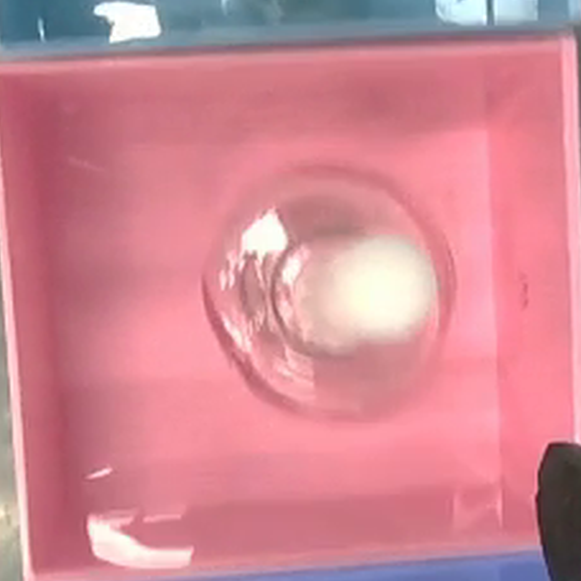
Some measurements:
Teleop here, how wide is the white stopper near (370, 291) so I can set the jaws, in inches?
Approximately 1.1 in.

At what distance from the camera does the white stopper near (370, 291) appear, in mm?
It's about 245 mm away.

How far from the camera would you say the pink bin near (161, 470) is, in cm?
I'd say 35.5 cm.

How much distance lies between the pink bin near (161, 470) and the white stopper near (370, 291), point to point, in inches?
Somewhere around 5.5 in.

